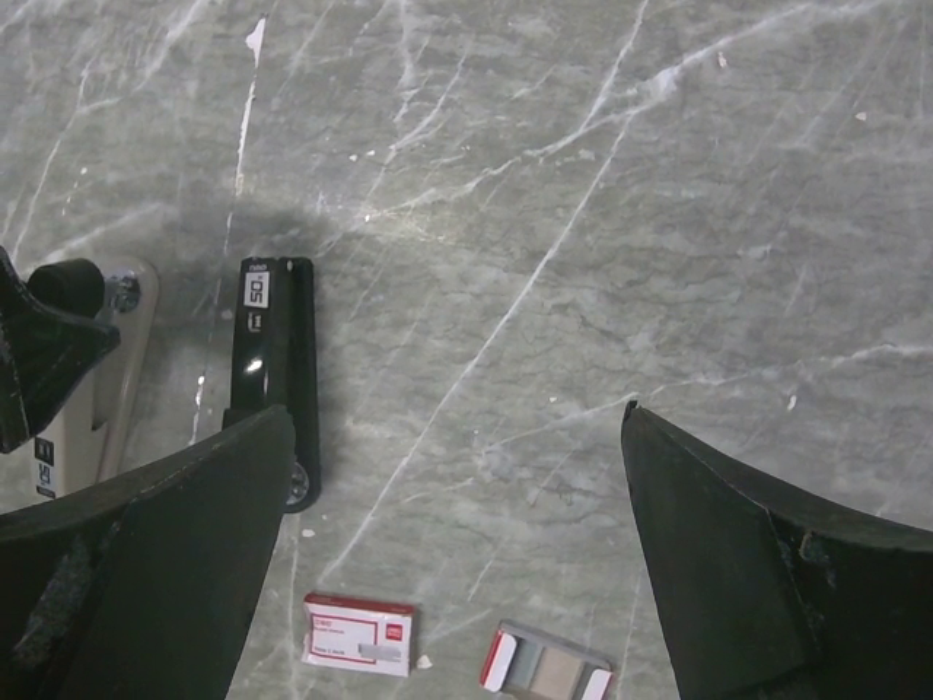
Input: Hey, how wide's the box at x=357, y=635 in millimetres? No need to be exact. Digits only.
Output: 42
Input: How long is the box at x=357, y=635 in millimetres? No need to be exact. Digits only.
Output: 62
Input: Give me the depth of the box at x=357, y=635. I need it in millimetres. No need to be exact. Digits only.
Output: 341
